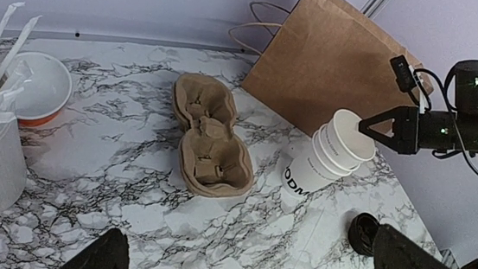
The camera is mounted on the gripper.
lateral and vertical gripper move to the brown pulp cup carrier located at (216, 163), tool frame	Left: 0.05 meters and down: 0.19 meters
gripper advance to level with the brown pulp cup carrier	0.29 meters
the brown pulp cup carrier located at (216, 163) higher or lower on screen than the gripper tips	Higher
